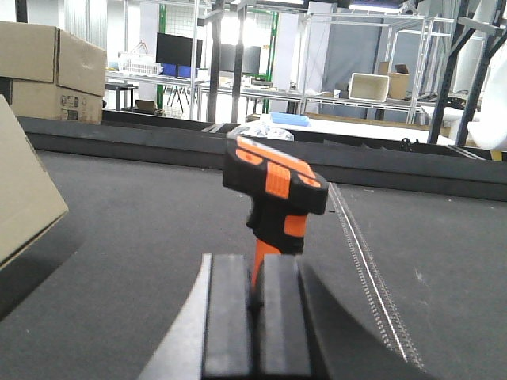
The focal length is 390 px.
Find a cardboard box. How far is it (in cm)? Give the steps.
Location: (44, 57)
Endpoints: (47, 117), (54, 27)
Size in the image = √((54 − 47)² + (117 − 27)²) = 90 px
True size ≈ 21.5 cm
Distance = focal length × true size ÷ size in the image = 390 × 21.5 ÷ 90 = 93.2 cm
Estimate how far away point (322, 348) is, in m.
0.08
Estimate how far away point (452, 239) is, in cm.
66.3
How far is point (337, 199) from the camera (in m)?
0.81
